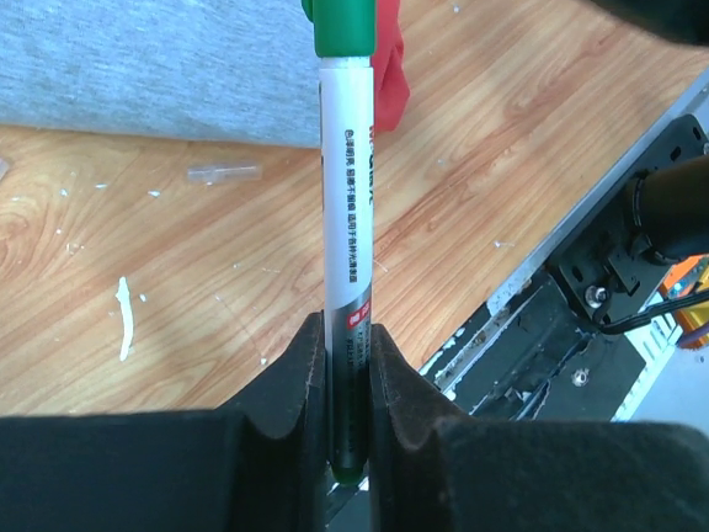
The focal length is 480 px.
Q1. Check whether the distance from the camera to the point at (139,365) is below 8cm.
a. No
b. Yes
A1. a

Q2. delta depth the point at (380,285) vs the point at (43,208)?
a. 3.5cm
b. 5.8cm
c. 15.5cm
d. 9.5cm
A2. b

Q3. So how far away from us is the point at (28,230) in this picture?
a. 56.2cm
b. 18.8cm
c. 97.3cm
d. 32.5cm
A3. b

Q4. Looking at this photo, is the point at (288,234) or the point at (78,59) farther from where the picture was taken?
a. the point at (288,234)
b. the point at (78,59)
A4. a

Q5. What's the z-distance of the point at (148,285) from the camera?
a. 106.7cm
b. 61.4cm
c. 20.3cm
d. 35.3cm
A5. c

